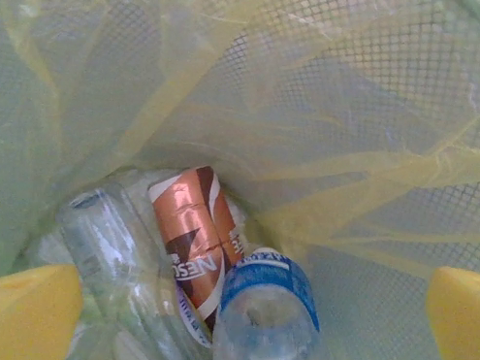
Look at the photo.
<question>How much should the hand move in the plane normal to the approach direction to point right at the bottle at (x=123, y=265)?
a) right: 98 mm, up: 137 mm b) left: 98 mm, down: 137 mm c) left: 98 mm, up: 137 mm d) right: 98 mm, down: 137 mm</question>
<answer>b)</answer>
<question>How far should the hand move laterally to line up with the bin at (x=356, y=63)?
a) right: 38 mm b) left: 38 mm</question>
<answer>a)</answer>
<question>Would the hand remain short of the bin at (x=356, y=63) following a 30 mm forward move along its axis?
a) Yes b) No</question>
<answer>a)</answer>
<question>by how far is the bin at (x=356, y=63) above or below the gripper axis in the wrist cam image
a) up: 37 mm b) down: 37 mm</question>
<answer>a)</answer>
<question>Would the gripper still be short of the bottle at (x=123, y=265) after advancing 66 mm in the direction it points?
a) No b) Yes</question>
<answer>b)</answer>
